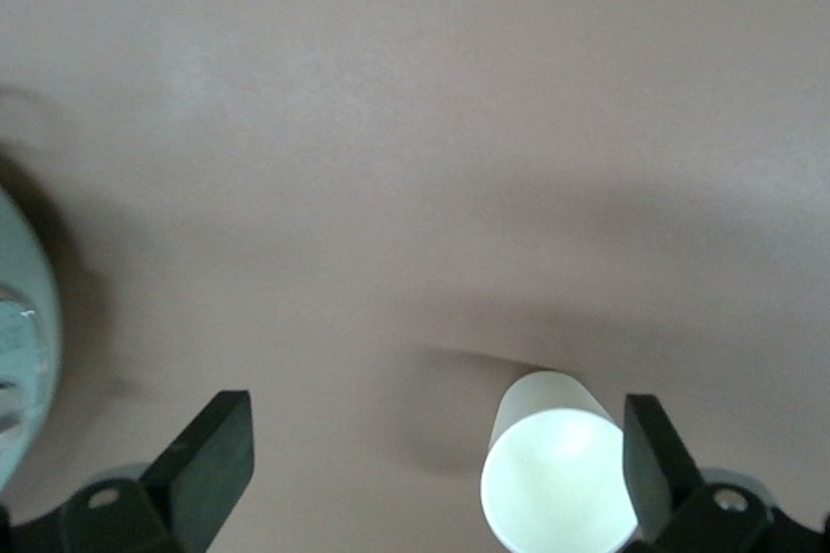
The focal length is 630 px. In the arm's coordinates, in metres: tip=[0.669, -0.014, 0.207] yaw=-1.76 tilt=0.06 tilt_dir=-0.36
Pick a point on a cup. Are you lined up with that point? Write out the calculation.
Cup: pixel (554, 492)
Going straight down, the gripper lands at: (456, 286)
Gap right in the image ≈ 0.047 m
Gap up in the image ≈ -0.089 m
Image right, in the arm's axes = (cos(yaw), sin(yaw)) = (cos(-1.76), sin(-1.76)) = (-0.188, -0.982)
Image up, in the arm's axes = (-sin(yaw), cos(yaw)) = (0.982, -0.188)
Move = gap right * image right + gap up * image up = 0.047 * (-0.188, -0.982) + (-0.089) * (0.982, -0.188) = (-0.096, -0.029) m
Goal = tip + move = (0.669, -0.014) + (-0.096, -0.029) = (0.573, -0.043) m
Length of the move = sqrt((-0.096)^2 + (-0.029)^2) = 0.100 m
Lined up (within 0.02 m)? 0.100 >= 0.02, so no
